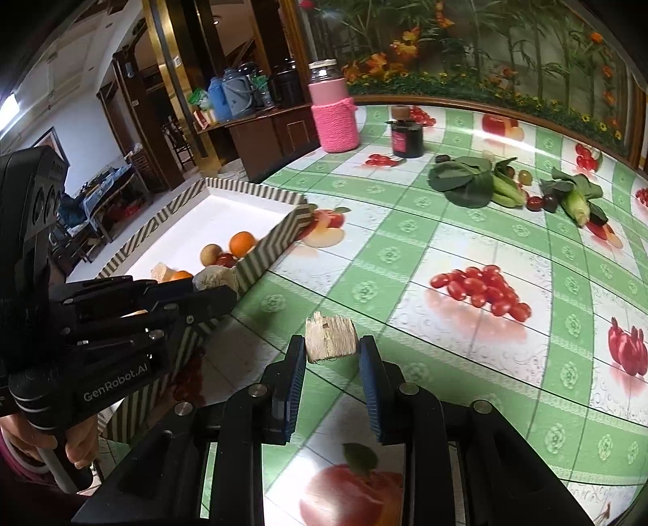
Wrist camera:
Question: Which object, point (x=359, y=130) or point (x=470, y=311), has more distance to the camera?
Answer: My answer is point (x=359, y=130).

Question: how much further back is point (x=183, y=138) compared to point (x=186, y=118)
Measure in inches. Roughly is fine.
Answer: 69 in more distance.

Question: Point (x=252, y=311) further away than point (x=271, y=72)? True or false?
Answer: false

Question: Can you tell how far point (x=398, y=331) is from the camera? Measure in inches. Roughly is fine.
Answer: It's roughly 7 in from the lens.

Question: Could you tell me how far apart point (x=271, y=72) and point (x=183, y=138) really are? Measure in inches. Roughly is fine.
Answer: It comes to 133 in.

